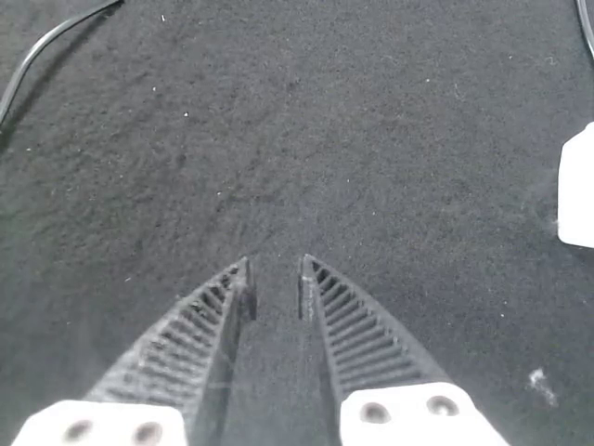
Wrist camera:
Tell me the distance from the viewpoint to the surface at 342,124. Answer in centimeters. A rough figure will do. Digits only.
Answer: 20
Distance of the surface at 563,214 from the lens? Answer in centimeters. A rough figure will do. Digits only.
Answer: 18
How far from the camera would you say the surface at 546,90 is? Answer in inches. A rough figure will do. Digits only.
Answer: 8
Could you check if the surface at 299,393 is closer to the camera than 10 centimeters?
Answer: No
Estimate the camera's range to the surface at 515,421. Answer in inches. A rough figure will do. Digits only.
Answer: 6
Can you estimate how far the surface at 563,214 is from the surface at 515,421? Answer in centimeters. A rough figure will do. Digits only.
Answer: 9
